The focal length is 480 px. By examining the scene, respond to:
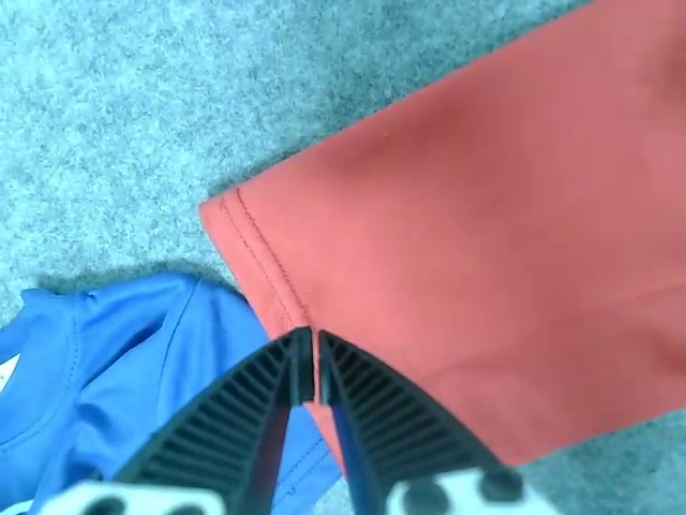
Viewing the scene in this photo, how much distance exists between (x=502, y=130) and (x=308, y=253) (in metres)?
0.088

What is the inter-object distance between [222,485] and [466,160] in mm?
144

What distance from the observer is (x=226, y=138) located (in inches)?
7.70

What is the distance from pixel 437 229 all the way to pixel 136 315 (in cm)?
12.9

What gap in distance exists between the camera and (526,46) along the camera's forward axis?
0.175 meters

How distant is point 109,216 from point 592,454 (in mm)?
227

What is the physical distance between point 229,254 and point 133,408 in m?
0.078

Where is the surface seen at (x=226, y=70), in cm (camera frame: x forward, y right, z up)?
(19.1, -4.5, 7.4)

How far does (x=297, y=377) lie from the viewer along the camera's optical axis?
0.118m

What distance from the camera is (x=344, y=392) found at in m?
0.106

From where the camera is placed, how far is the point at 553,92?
0.177 m

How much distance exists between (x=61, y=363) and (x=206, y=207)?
9.4 centimetres

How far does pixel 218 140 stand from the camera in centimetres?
19.6

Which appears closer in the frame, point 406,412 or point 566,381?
point 406,412

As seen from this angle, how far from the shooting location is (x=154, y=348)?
0.648 feet

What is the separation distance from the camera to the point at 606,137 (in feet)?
0.584

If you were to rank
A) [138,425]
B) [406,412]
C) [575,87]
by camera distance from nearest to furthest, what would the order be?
[406,412]
[575,87]
[138,425]

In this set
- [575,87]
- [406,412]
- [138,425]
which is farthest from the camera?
[138,425]

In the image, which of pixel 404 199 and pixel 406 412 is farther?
pixel 404 199

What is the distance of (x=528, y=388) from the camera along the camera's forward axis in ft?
0.612

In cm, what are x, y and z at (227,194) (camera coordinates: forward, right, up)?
(18.9, -4.4, 2.5)

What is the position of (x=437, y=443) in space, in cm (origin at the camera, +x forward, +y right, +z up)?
(8.8, 1.8, -3.4)
